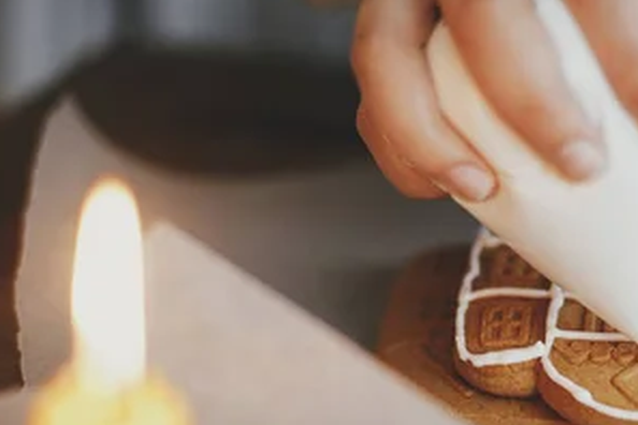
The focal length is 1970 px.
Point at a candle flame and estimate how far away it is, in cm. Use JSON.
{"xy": [108, 290], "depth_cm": 31.4}
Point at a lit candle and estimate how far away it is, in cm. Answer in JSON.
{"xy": [110, 413], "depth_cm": 30.5}
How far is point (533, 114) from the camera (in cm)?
38.6
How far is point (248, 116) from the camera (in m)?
0.581
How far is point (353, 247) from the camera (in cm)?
52.7
